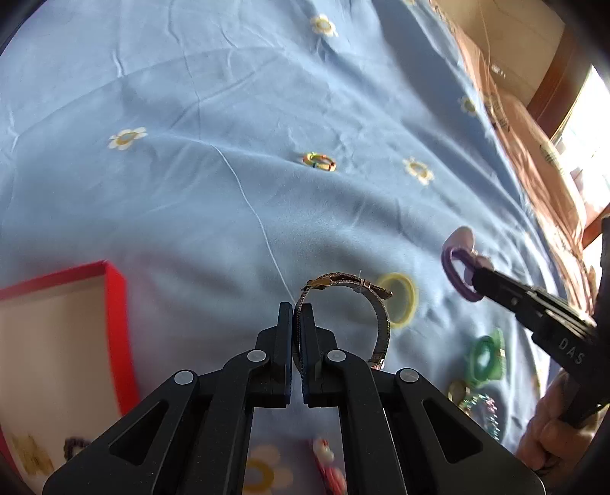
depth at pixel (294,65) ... 25.6 cm
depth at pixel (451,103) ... 31.6 cm
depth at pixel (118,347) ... 9.3 cm
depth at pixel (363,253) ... 16.4 cm
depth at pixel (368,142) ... 25.4 cm
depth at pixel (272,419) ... 10.9 cm
